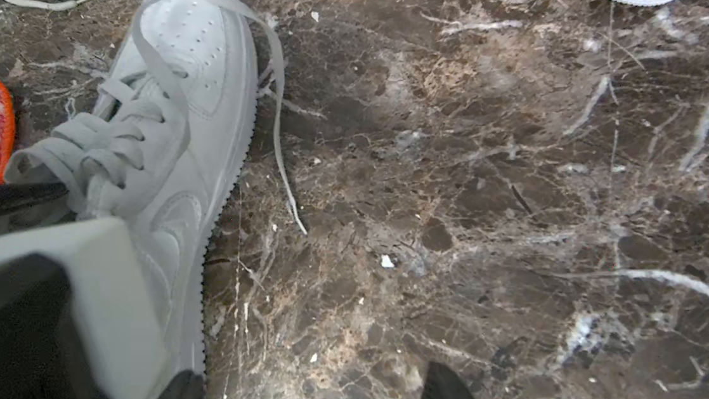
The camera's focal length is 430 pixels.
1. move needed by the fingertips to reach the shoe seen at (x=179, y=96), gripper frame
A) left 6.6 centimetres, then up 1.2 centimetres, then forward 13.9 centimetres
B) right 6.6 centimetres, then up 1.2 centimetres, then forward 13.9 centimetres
A
